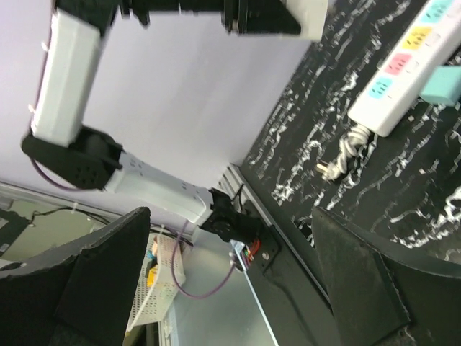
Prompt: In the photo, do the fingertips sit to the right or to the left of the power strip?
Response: left

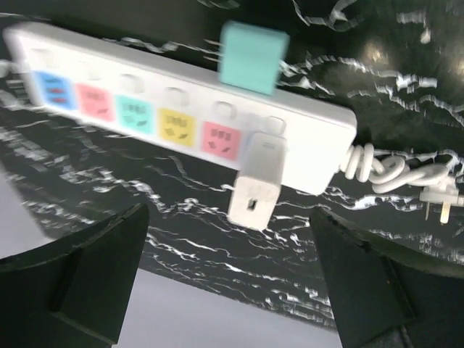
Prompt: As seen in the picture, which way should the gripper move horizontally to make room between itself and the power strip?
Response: right

